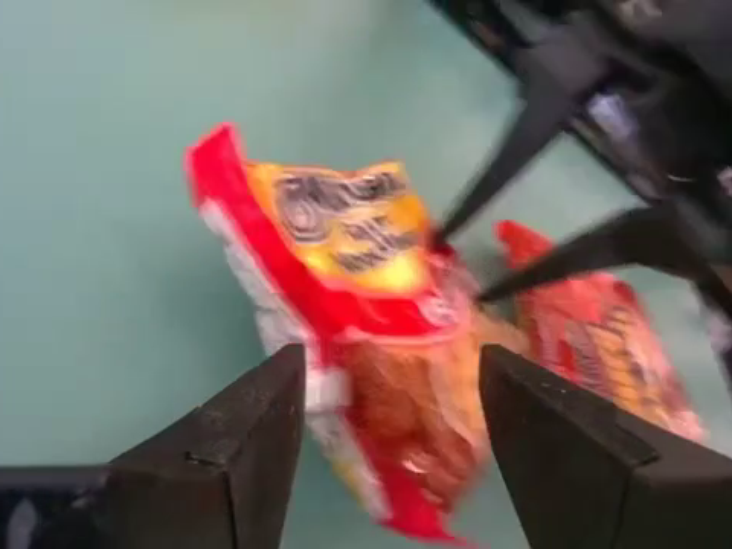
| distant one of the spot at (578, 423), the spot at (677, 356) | spot at (677, 356) |
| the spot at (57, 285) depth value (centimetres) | 12.8 |
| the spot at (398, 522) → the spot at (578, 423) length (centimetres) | 6.5 |
